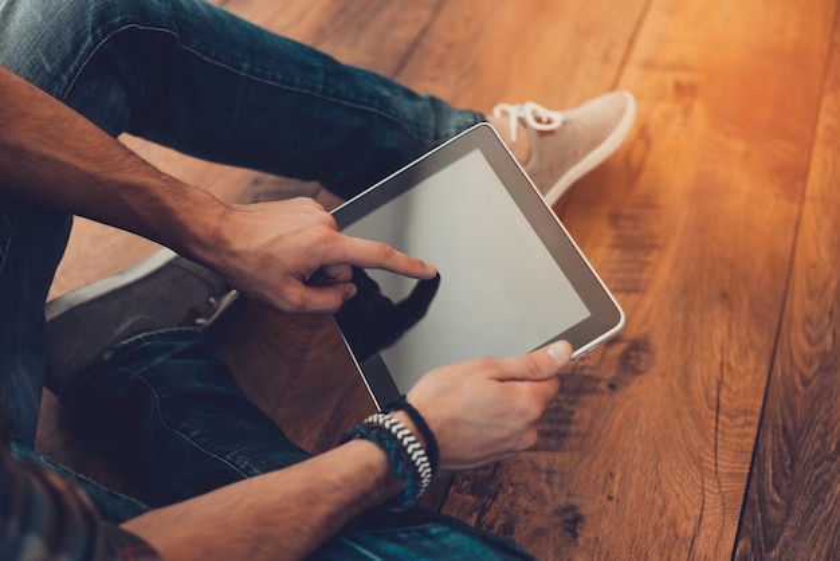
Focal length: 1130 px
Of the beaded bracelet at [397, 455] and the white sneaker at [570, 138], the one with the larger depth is the white sneaker.
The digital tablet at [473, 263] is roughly 21.3 cm across.
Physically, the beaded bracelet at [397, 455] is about 8.0 cm in length.
